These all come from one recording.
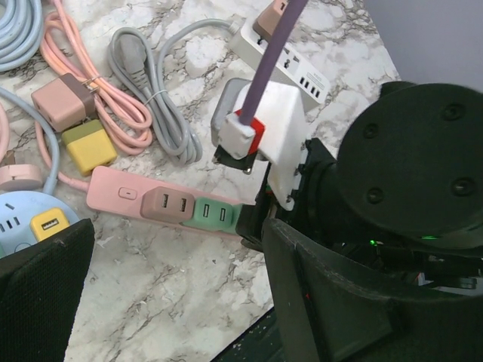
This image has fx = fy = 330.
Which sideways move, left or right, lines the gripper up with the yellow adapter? left
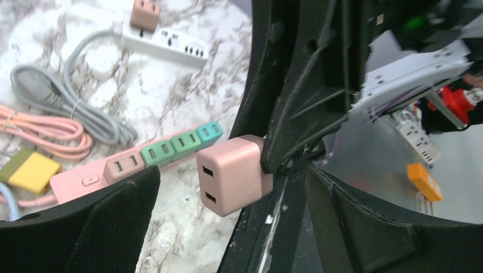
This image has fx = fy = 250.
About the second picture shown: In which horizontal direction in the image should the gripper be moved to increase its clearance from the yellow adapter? right
